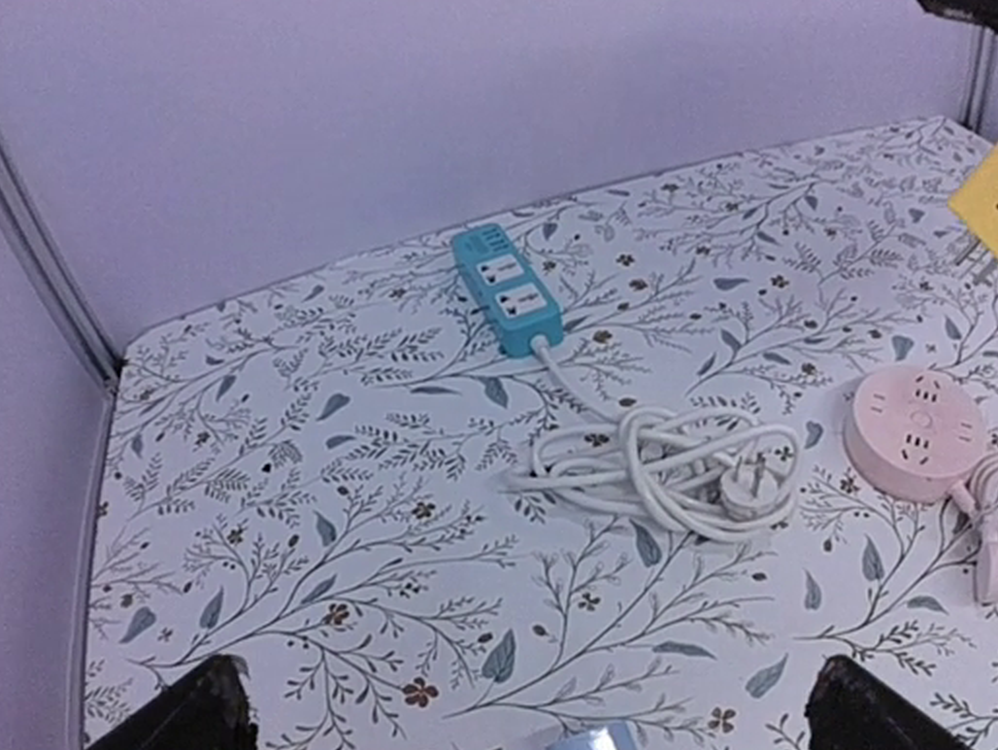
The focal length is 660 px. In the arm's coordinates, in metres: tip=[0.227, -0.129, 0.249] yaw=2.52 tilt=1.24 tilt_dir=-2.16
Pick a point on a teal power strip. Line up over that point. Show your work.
Teal power strip: at (517, 302)
Spot straight below the gripper: below the image
Gap right in the image ≈ -0.032 m
Gap up in the image ≈ 0.385 m
Image right, in the arm's axes = (cos(yaw), sin(yaw)) = (cos(2.52), sin(2.52)) = (-0.813, 0.582)
Image up, in the arm's axes = (-sin(yaw), cos(yaw)) = (-0.582, -0.813)
Move = gap right × image right + gap up × image up = -0.032 × (-0.813, 0.582) + 0.385 × (-0.582, -0.813) = (-0.198, -0.332) m
Target = tip + move = (0.227, -0.129) + (-0.198, -0.332) = (0.029, -0.461) m
Distance to move = √((-0.198)² + (-0.332)²) = 0.387 m
Lined up already (within 0.02 m)? 0.387 ≥ 0.02, so no
